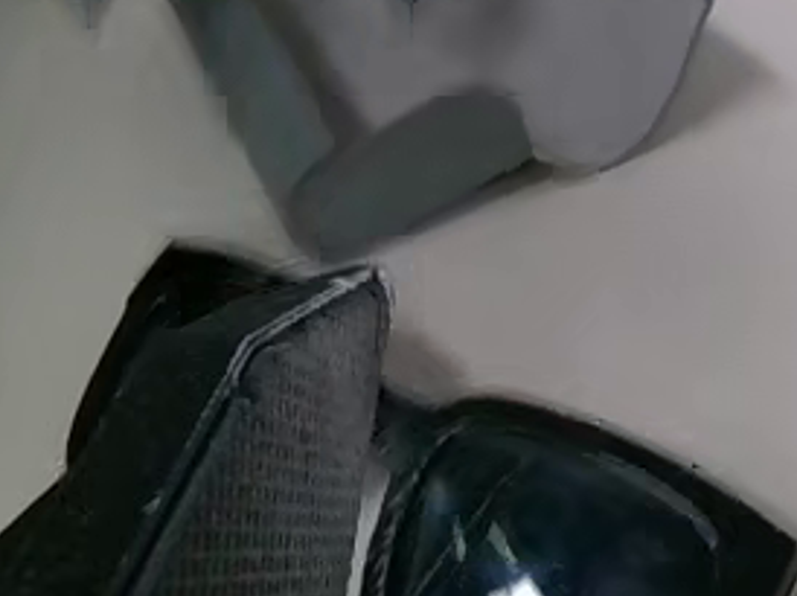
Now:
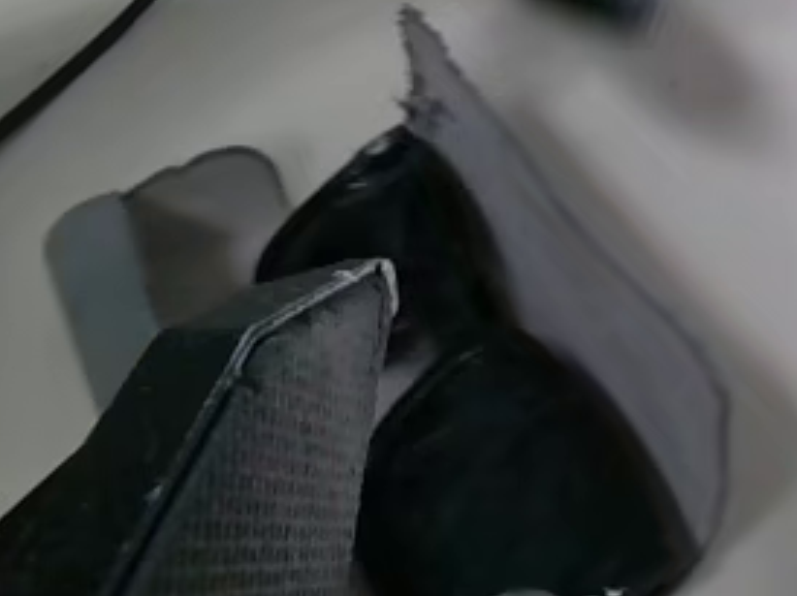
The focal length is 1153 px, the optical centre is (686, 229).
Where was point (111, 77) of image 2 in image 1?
out of view
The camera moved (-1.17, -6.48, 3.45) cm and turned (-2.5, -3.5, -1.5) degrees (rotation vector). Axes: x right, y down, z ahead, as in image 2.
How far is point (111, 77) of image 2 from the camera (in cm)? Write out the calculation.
In image 1: out of view, so can't triangulate
Depth ≈ 34.9 cm
